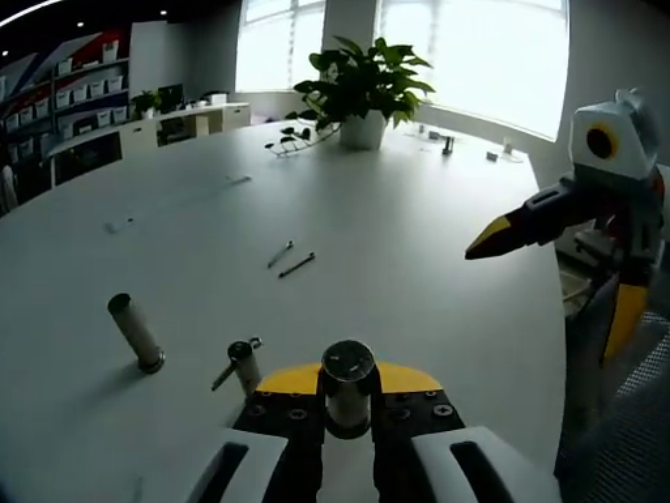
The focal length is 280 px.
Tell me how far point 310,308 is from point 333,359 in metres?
0.145

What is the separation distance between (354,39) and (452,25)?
0.989 metres

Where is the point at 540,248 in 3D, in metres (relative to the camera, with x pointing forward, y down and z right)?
(0.368, -0.002, 0.339)

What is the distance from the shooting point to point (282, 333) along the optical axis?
218 mm

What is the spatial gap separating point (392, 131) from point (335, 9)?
2.172m

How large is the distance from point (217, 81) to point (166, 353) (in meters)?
4.931

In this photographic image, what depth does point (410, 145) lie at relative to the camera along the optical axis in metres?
0.947

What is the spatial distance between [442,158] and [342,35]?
93.25 inches

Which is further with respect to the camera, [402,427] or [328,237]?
[328,237]

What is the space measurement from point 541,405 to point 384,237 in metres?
0.273

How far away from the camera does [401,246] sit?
1.131 feet

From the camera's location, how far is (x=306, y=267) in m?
0.296

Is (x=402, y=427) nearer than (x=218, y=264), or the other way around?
(x=402, y=427)

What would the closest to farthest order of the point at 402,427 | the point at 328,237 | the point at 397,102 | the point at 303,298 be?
the point at 402,427
the point at 303,298
the point at 328,237
the point at 397,102

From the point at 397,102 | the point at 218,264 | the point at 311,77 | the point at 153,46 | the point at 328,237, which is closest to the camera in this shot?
the point at 218,264

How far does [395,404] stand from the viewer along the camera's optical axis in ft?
0.247

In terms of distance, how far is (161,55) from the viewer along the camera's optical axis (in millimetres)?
3358

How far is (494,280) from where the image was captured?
0.961 feet

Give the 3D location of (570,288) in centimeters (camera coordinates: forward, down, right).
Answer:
(139.8, 26.7, 162.7)

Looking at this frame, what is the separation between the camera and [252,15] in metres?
2.802

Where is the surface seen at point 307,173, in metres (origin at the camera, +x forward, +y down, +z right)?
(0.563, -0.164, -0.058)

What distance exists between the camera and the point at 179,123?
134.31 inches
